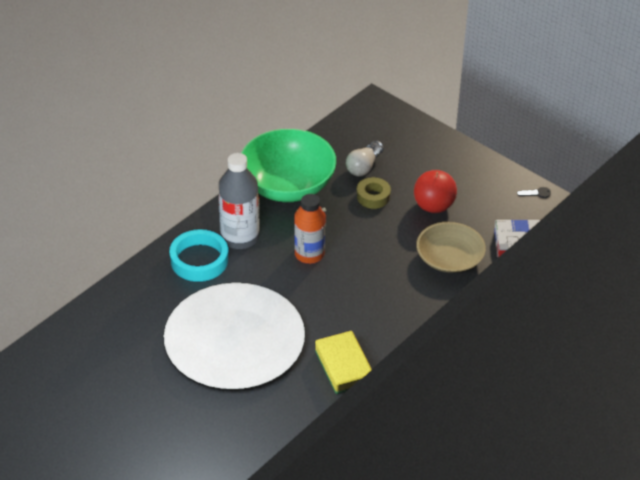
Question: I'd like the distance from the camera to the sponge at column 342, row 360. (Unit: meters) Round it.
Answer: 2.3

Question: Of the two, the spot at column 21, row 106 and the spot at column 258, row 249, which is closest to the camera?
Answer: spot at column 258, row 249

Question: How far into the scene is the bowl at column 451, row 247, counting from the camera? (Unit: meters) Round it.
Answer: 2.5

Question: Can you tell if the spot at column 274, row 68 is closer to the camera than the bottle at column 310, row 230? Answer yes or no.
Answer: No.

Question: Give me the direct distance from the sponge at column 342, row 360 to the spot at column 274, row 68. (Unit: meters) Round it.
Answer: 2.1

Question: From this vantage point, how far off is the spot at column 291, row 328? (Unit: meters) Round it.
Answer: 2.3

